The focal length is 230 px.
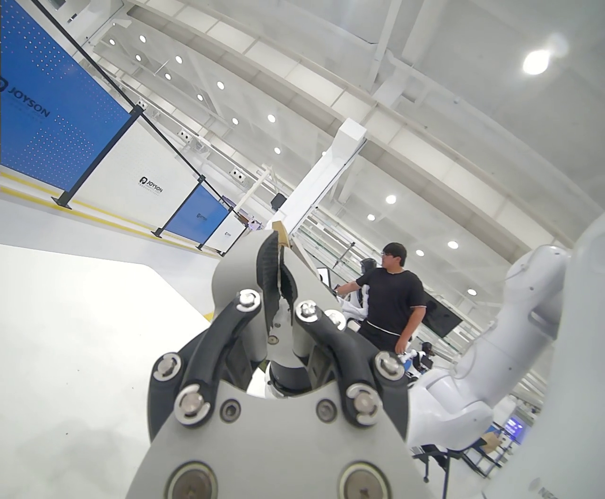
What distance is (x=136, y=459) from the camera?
22.5 centimetres

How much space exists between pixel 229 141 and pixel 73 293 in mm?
6840

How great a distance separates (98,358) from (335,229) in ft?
20.80

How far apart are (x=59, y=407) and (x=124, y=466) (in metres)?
0.09

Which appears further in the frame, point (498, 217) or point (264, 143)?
point (264, 143)

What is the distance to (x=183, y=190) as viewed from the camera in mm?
3325

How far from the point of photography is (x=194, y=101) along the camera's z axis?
6.10 meters

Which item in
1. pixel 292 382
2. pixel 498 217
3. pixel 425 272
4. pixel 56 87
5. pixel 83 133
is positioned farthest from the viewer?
pixel 425 272

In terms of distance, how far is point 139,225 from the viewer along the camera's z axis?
306.0 centimetres

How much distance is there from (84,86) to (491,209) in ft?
16.44

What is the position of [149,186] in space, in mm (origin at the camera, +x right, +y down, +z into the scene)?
(-1699, -820, 2752)

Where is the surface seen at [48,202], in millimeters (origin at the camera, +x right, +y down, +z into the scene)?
(-1997, -420, 1757)

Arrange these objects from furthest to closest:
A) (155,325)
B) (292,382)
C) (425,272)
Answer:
1. (425,272)
2. (155,325)
3. (292,382)

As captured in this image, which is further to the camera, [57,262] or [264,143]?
[264,143]

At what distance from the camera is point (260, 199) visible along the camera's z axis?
6384 millimetres

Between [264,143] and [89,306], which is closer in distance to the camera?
[89,306]

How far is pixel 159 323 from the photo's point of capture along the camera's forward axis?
469 millimetres

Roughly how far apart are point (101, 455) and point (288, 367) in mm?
210

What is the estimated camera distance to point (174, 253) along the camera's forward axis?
3179 millimetres

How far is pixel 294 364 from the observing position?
211mm

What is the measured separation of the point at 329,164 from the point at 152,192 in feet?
9.25

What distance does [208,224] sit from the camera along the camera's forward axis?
448.1 cm

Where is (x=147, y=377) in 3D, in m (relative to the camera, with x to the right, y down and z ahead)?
(-0.212, 0.191, 0.333)
